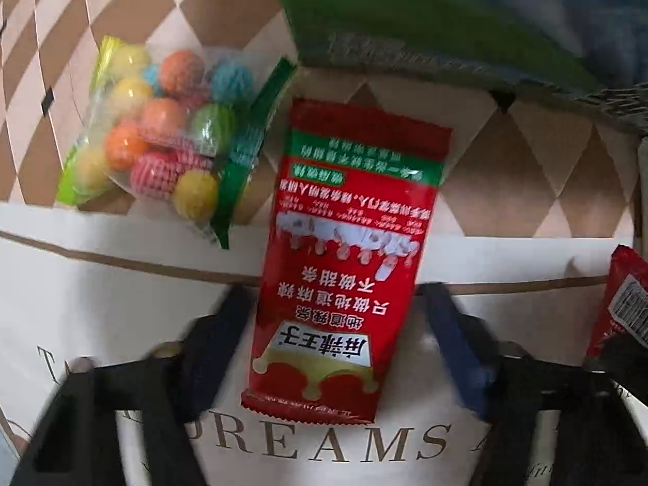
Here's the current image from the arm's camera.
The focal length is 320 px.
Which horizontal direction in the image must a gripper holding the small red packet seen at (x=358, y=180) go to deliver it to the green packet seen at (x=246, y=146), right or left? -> Left
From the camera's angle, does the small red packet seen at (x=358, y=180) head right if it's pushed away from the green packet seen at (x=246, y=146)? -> Yes
